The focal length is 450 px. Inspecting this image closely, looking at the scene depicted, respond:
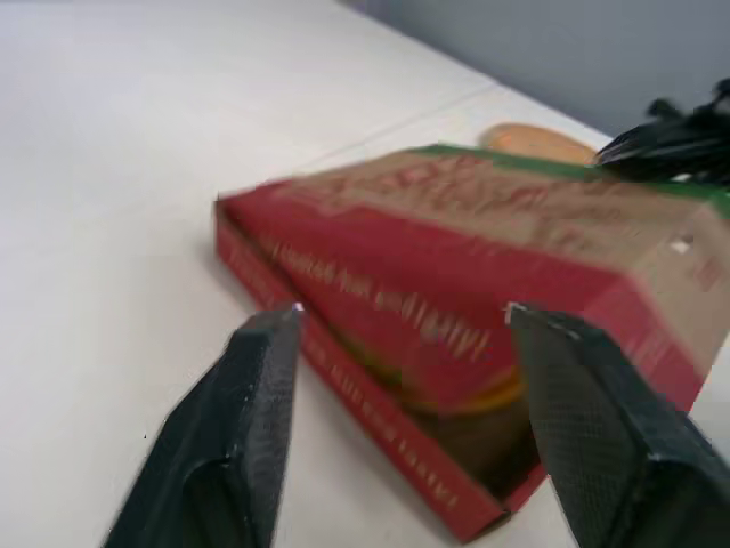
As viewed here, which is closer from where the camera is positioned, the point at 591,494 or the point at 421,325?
the point at 591,494

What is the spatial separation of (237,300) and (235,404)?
0.200 metres

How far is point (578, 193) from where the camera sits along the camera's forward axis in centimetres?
22.6

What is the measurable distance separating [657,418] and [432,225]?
0.155 meters

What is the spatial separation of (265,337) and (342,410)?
15.5 cm

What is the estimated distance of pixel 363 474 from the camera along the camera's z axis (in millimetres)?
201

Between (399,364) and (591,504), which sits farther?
(399,364)

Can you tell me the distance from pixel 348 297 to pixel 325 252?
0.025 metres

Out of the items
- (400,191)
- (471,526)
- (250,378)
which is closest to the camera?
(250,378)

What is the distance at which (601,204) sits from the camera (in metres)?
0.214

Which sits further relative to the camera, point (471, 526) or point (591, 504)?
point (471, 526)

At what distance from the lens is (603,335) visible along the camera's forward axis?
0.251ft

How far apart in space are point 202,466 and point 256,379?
15 millimetres

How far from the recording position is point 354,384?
20.8 centimetres

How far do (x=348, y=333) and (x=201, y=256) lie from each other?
12.0 cm

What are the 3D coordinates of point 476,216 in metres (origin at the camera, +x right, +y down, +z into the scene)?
(0.053, -0.028, 0.215)

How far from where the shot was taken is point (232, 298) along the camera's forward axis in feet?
0.840

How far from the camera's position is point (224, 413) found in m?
0.064

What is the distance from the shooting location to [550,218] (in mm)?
204

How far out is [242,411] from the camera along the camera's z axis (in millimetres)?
64

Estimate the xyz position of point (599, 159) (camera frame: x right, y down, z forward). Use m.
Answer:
(0.138, -0.068, 0.263)

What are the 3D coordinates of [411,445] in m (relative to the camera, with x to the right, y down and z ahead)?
(0.019, 0.072, 0.189)

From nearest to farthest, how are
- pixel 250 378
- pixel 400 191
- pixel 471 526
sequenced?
1. pixel 250 378
2. pixel 471 526
3. pixel 400 191
